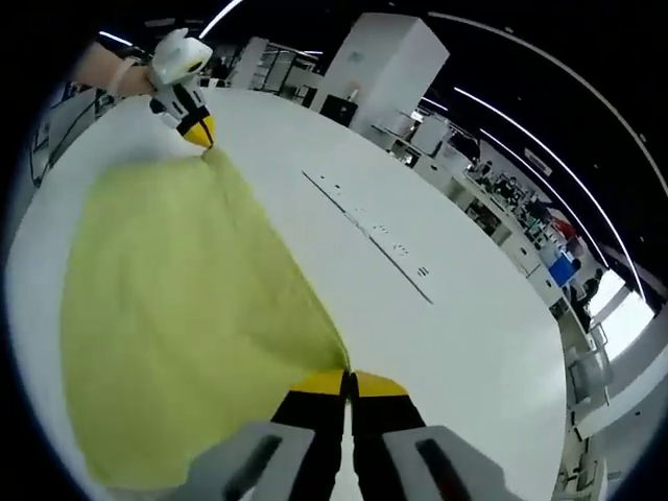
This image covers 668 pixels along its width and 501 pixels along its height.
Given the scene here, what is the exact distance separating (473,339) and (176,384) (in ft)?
0.98

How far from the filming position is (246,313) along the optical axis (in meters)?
0.14

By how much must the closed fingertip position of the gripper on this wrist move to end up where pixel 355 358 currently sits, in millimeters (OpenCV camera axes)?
(-3, 15, 30)

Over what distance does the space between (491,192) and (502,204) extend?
448mm

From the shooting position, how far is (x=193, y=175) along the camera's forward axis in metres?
0.21

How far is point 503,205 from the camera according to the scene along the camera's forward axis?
3.85 m

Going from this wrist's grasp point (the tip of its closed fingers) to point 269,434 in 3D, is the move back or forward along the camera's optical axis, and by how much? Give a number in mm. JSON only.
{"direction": "back", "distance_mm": 77}

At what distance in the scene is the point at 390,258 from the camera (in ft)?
0.90

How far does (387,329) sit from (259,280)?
0.391 feet

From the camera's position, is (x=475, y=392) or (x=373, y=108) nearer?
(x=475, y=392)

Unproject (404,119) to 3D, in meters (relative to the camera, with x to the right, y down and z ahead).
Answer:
(0.623, -1.533, 1.869)

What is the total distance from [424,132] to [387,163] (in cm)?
156.8

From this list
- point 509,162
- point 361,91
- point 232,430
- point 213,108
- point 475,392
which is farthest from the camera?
point 509,162

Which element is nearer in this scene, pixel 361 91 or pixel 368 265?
pixel 368 265

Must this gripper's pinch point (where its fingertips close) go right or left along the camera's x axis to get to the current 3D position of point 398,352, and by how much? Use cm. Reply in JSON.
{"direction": "right", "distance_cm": 3.5}

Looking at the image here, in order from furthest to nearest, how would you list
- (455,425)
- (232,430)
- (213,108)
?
1. (213,108)
2. (455,425)
3. (232,430)

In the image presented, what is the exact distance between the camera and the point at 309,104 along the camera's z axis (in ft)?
8.09

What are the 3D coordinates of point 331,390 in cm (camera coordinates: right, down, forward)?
(-0.6, 5.5, 8.7)

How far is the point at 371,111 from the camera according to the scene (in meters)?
2.07

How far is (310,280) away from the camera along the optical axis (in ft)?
0.63

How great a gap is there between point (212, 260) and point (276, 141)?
0.38 m

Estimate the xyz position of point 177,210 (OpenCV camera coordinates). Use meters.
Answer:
(-0.167, -0.056, 0.170)

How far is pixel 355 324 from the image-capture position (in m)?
0.18

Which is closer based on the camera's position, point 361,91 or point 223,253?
point 223,253

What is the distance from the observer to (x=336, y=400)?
0.259 ft

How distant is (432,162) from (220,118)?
6.173ft

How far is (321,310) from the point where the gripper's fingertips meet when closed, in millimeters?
56
